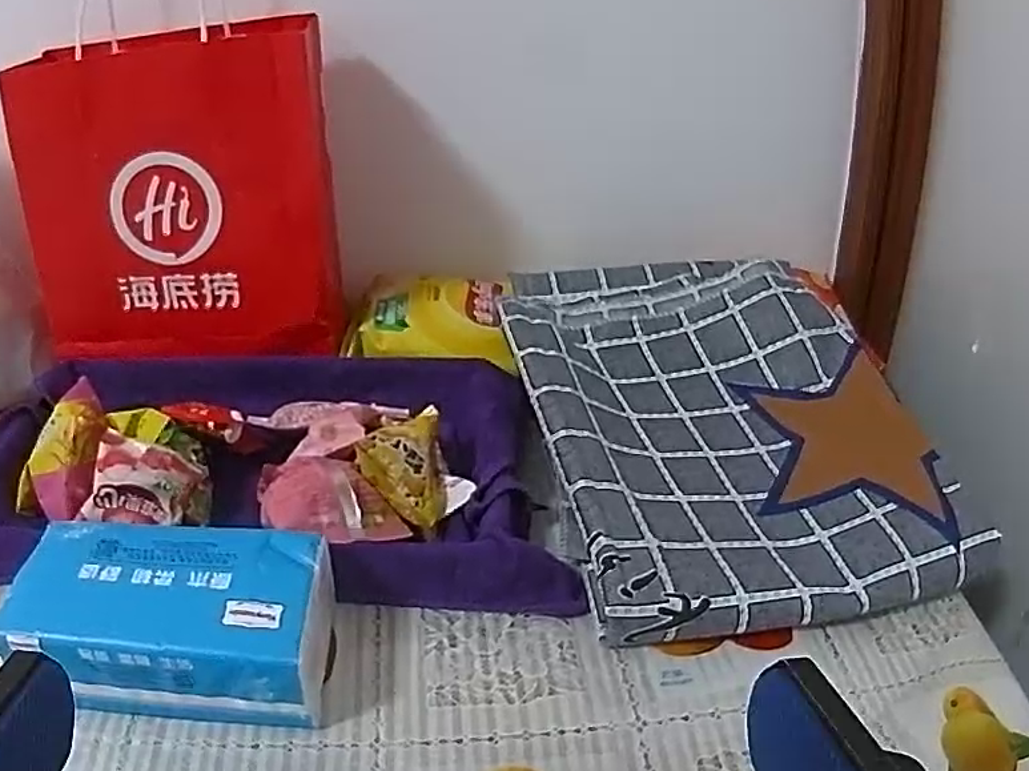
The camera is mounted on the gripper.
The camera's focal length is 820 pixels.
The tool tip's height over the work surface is 214 millimetres.
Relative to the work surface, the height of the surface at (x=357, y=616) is 0 millimetres.
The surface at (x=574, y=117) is 180 millimetres above the work surface.
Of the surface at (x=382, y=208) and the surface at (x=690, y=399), the surface at (x=690, y=399) is lower.
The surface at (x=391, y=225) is 89 millimetres above the work surface.
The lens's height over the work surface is 316 millimetres.
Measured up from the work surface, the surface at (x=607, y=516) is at 42 millimetres.
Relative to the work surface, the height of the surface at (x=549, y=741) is 0 millimetres.
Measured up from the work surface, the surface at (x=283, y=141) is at 195 millimetres.
